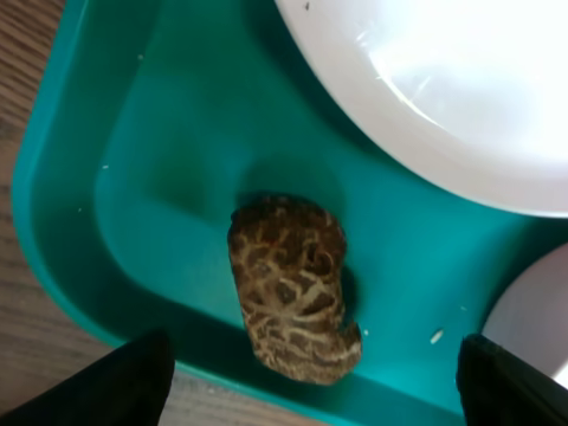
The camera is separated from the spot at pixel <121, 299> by 5.3 inches.
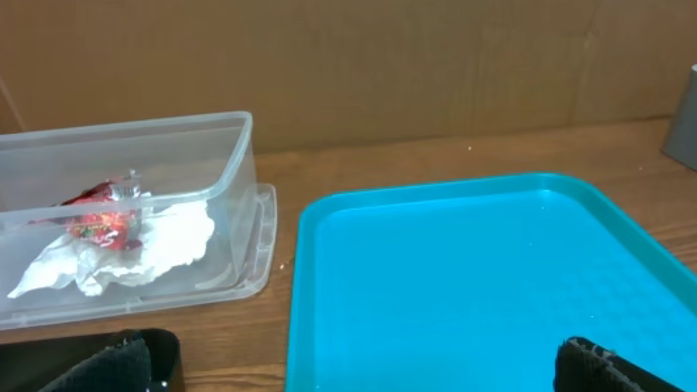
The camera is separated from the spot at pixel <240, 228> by 15.1 inches.
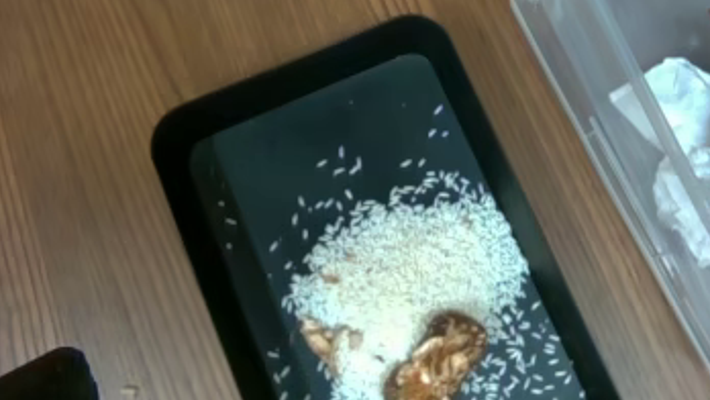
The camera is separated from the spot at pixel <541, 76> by 16.4 inches.
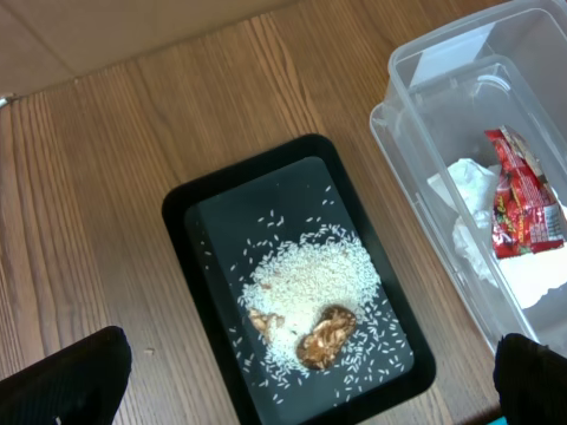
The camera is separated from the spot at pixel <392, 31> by 18.0 inches.
